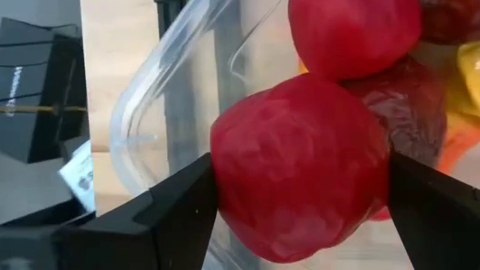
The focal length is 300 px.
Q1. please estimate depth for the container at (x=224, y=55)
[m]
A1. about 0.291 m

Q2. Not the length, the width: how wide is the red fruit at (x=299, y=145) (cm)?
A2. about 6.0 cm

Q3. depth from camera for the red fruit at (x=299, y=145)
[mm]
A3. about 86 mm

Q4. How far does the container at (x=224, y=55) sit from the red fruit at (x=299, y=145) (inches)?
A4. about 8.7 in

